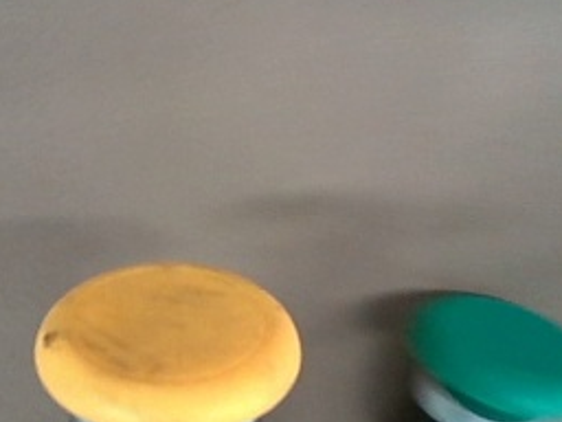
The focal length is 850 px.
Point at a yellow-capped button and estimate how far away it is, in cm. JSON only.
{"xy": [165, 354], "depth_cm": 11.8}
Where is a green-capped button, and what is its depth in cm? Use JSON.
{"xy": [516, 365], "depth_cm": 16.8}
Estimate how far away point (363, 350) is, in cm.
19.5
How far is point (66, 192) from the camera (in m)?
0.18
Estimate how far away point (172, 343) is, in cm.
12.0
